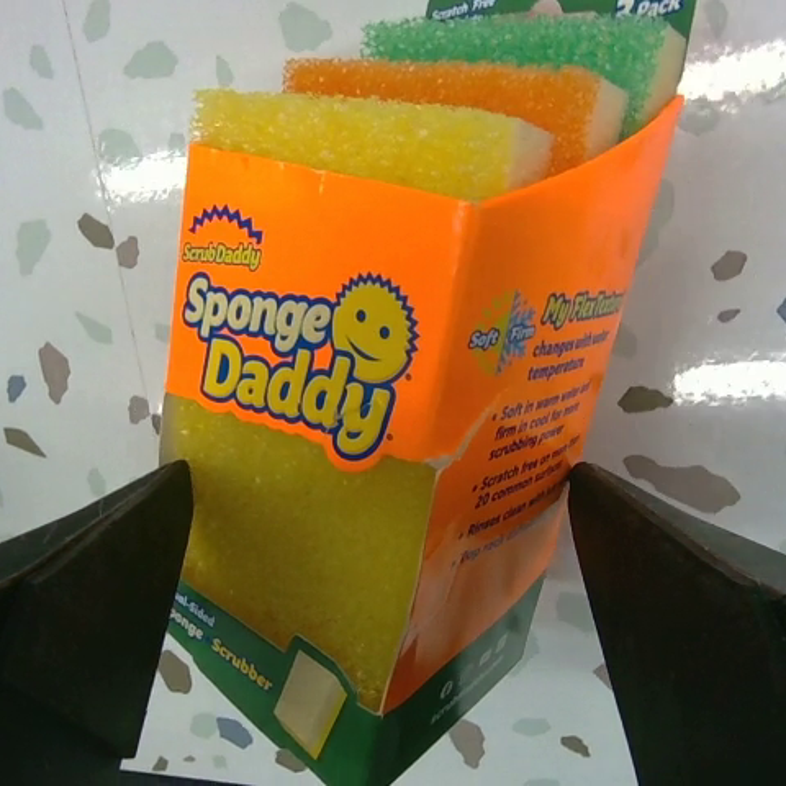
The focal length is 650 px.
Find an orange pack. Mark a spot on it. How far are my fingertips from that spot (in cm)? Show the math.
Where the fingertips would meet: at (380, 480), depth ≈ 14.9 cm
Orange pack: at (370, 331), depth ≈ 10.7 cm
Ahead = object depth - fingertip depth = 10.7 - 14.9 = -4.2 cm
Right of the fingertips ≈ -0.1 cm
Down from the fingertips ≈ -3.0 cm
Straight-line distance = √(ahead² + right² + down²) = √((-4.2)² + (-0.1)² + (-3.0)²) = 5.2 cm
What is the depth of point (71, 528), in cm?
10.1
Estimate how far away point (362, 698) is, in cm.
11.6
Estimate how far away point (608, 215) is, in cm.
11.2
